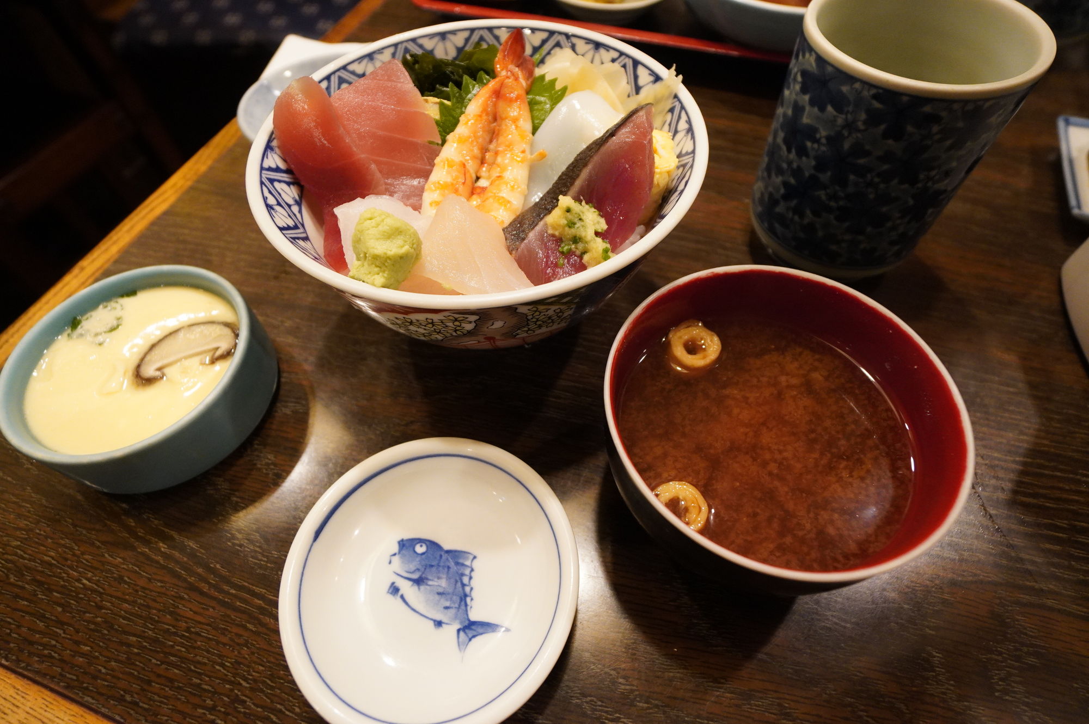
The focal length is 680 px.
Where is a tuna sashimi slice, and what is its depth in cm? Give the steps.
Position in the image: (322, 157)
Edges: (294, 80), (346, 270)
Size in pixels = √((346 - 294)² + (270 - 80)²) = 197 px
Real size ≈ 6.9 cm
Distance from the camera = focal length · real size / size in pixels = 680 · 6.9 / 197 = 23.8 cm
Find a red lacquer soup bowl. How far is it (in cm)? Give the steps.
Position in the image: (866, 350)
Edges: (621, 327), (967, 488)
Size in pixels = √((967 - 621)² + (488 - 327)²) = 382 px
Real size ≈ 11.6 cm
Distance from the camera = focal length · real size / size in pixels = 680 · 11.6 / 382 = 20.6 cm
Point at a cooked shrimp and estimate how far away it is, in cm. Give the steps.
Position in the image: (489, 141)
Edges: (471, 202), (524, 37)
Size in pixels = √((524 - 471)² + (202 - 37)²) = 173 px
Real size ≈ 6.7 cm
Distance from the camera = focal length · real size / size in pixels = 680 · 6.7 / 173 = 26.3 cm
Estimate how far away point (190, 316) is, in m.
0.25
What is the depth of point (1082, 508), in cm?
22.7
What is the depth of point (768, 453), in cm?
21.5
